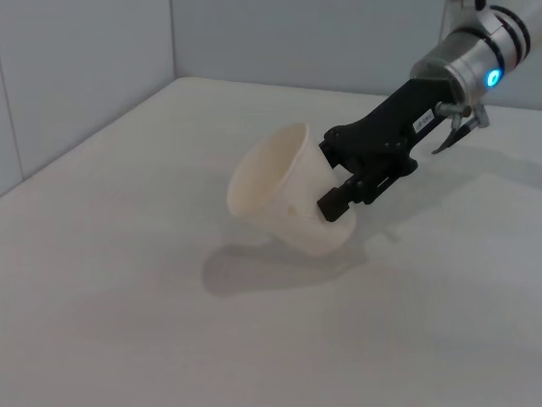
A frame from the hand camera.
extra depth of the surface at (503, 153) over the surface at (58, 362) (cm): 32.9
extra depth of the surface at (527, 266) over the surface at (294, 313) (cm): 6.8
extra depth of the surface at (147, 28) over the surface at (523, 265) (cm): 31.7
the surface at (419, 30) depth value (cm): 82.2
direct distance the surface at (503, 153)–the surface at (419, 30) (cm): 22.3
